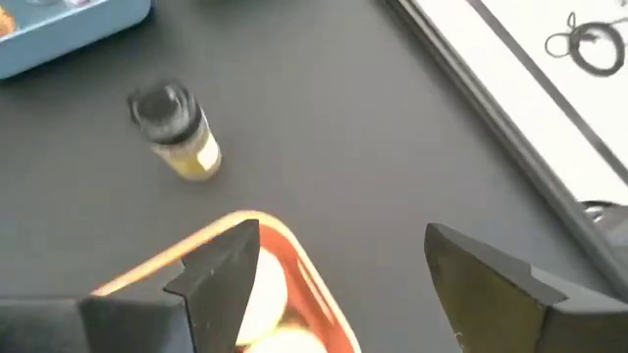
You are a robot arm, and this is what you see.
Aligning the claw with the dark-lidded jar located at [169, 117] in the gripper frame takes 0.103 m left and 0.021 m up.
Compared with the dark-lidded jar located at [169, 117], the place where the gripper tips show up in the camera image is lower.
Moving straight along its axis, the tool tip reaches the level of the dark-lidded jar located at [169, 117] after 0.105 m.
